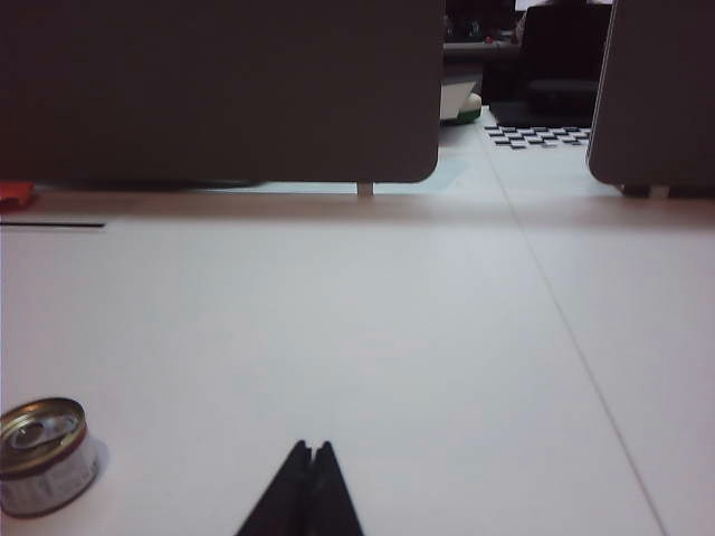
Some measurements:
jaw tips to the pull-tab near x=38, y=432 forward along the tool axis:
12.8 cm
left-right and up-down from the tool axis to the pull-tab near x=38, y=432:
17.5 cm left; 14.6 cm down
